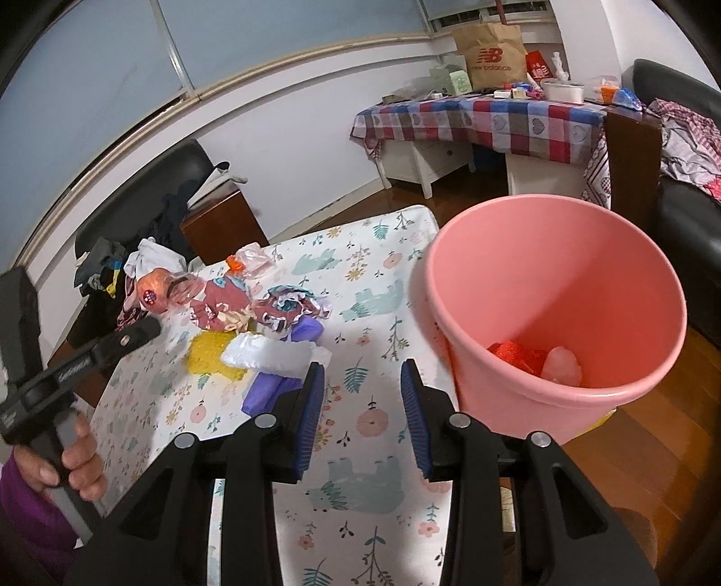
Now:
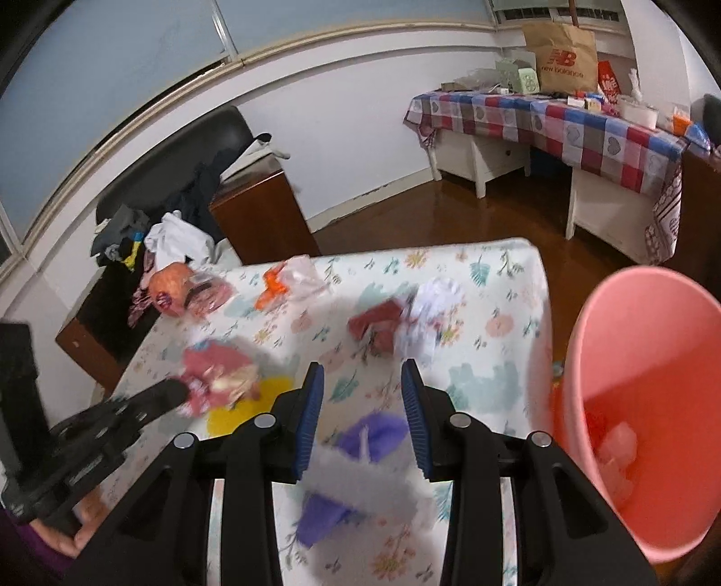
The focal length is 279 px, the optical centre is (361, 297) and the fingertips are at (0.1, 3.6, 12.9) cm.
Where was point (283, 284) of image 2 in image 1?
[240, 262]
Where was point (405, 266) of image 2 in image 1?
[327, 237]
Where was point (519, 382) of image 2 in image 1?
[404, 289]
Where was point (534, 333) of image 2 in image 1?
[417, 257]
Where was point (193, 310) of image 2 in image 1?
[173, 300]
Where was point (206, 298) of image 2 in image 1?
[184, 290]
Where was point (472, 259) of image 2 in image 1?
[374, 223]
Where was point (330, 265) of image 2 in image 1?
[275, 249]
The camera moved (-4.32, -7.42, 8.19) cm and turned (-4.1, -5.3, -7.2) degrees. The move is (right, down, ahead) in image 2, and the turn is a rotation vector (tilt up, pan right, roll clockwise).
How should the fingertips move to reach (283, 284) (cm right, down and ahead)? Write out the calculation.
Same point in image 1: (240, 262)
Lens distortion: too large to triangulate
Depth by eye ≈ 26.5 cm
Right of the camera ≈ -7.7 cm
Down from the camera ≈ -1.2 cm
Offset = (right, down, depth) − fingertips = (-7.7, -1.2, 26.5) − (0.1, 3.6, 12.9) = (-7.8, -4.8, 13.6) cm
Between the fingers? no
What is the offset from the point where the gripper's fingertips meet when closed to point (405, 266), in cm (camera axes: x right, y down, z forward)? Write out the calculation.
Same point in image 1: (327, 237)
Lens distortion: small
Corrected for the turn = (327, 237) rotated by (4.1, 5.3, 7.2) degrees = (362, 214)
Parallax in y = 214 − 266 = -52 px
Pixels from centre = 214 − 297 = -83 px
Depth = (focal length × move down − pixels from centre × move ahead) ÷ parallax = (279 × (-7.42) − (-83) × 8.19) ÷ (-52) = (-2070.18 − (-679.77)) ÷ (-52) = -1390.41 ÷ (-52) = 26.7 cm
Right of the camera = (x − centre x) × depth ÷ focal length = (405 − 361) × 26.7 ÷ 279 = 4.2 cm
Down from the camera = (y − centre y) × depth ÷ focal length = (266 − 297) × 26.7 ÷ 279 = -3.0 cm
Offset = (right, down, depth) − fingertips = (4.2, -3.0, 26.7) − (0.1, 3.6, 12.9) = (4.1, -6.6, 13.8) cm
Between the fingers? no
